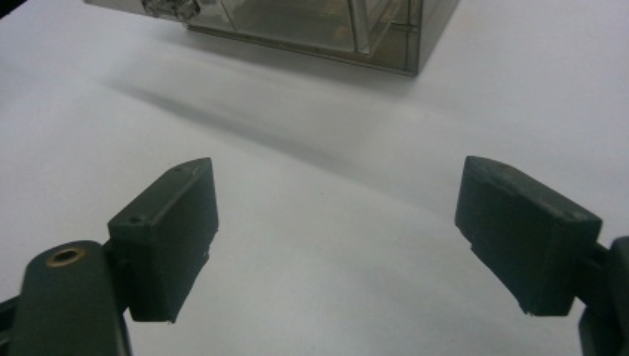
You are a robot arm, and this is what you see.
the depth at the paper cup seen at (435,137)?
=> Not visible
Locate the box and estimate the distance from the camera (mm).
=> (312,22), 143 mm
